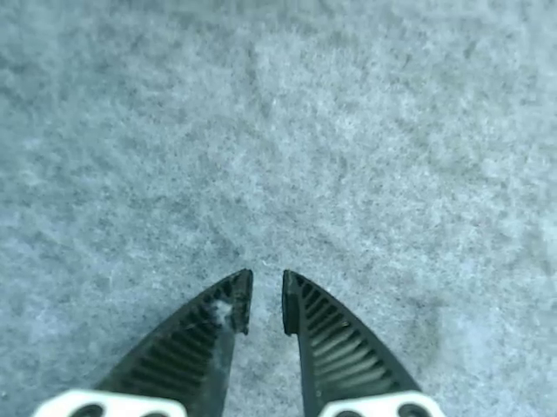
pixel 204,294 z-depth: 108 mm
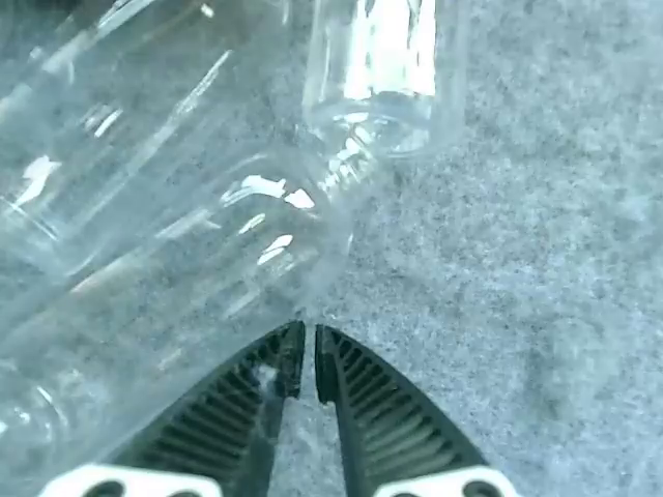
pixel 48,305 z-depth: 129 mm
